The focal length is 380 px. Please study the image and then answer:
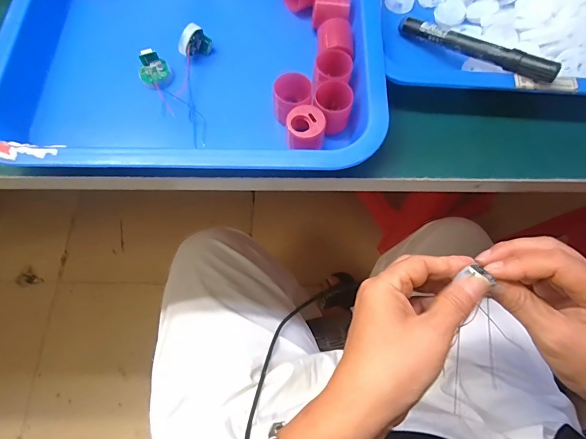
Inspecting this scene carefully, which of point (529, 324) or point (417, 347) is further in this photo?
point (529, 324)

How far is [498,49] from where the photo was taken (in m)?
0.290

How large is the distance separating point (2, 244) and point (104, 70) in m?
1.052

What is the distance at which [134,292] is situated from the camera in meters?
1.053

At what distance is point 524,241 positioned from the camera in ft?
0.916

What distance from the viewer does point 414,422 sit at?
1.237 feet

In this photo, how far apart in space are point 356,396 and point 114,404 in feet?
3.212

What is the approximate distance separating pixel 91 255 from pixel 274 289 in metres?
0.761

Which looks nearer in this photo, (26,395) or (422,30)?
(422,30)

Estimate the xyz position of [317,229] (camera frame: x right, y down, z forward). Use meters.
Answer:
(0.071, 0.029, 1.079)

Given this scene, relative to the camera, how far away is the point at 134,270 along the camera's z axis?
1.067m

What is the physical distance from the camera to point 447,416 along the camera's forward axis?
1.253 ft

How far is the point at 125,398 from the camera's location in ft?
3.227

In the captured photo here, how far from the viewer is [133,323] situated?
1.032 metres

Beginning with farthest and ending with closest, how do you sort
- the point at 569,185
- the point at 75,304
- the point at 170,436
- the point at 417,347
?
the point at 75,304
the point at 170,436
the point at 569,185
the point at 417,347

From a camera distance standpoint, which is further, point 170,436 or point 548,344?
point 170,436

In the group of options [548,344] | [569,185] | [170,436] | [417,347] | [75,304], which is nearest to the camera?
[417,347]

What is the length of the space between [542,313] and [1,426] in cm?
129.3

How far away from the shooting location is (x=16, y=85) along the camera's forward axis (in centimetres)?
29.8

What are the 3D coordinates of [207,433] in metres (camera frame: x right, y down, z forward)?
(-0.095, 0.236, 0.416)

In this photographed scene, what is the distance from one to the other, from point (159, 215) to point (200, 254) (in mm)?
630

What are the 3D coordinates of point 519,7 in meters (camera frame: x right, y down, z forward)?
(0.197, -0.185, 0.329)

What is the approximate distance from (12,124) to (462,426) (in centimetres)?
48.4
